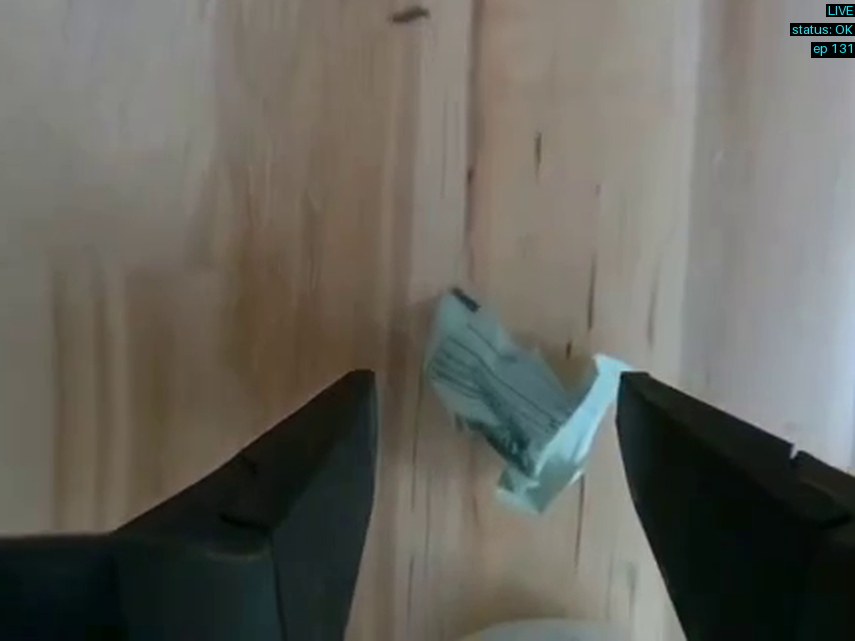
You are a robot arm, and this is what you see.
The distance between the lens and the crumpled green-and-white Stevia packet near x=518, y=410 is 0.12 metres.
